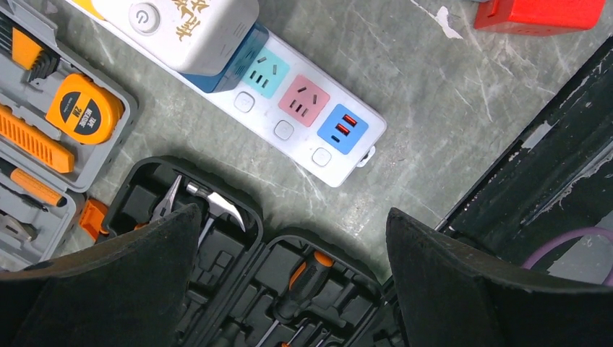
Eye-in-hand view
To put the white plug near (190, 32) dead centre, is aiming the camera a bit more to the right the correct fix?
no
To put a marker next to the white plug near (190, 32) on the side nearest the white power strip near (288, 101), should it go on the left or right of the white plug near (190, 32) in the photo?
right
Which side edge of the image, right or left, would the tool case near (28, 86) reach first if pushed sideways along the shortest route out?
left
